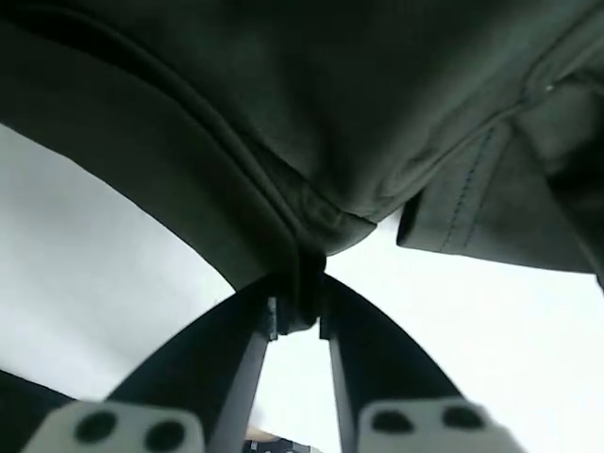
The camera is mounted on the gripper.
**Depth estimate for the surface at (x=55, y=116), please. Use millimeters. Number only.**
123

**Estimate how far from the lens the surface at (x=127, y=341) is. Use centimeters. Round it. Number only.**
20

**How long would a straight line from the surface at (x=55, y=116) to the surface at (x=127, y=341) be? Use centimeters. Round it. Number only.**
11

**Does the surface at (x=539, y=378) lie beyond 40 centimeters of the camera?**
no

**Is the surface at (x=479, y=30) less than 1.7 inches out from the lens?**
no

